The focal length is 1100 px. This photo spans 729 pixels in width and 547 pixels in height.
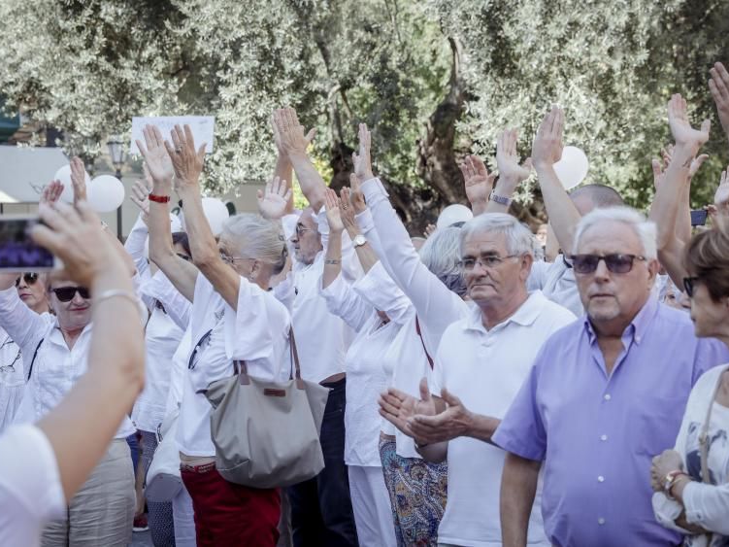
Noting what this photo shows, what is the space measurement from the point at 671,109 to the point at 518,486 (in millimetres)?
1799

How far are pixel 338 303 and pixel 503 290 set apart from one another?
6.78ft

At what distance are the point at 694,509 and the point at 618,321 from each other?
2.62 ft

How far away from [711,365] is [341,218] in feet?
9.67

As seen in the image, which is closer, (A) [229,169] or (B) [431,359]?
(B) [431,359]

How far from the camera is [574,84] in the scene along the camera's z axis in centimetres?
1435

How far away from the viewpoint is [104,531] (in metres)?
4.74

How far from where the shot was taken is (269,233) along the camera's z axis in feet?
18.1

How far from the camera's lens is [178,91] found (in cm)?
1711

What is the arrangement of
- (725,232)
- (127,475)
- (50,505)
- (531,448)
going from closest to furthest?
1. (50,505)
2. (725,232)
3. (531,448)
4. (127,475)

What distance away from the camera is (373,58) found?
17002 millimetres

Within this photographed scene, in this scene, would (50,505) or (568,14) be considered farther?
(568,14)

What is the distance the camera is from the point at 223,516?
16.2ft

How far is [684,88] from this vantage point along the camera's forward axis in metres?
15.4

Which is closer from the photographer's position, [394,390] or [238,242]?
[394,390]

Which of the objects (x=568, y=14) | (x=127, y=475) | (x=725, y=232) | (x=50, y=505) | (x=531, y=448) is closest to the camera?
(x=50, y=505)

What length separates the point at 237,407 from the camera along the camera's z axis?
4.81 m

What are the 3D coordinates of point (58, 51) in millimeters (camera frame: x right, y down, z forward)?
(-4630, -3366, 16579)

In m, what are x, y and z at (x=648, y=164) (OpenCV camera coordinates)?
(4.19, -1.60, 16.22)

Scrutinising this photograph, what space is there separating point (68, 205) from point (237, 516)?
297 cm

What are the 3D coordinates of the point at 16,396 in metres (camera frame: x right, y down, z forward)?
(-1.76, 0.62, 5.54)

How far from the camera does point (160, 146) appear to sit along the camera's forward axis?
18.1ft

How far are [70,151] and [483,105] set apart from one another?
6.80 metres
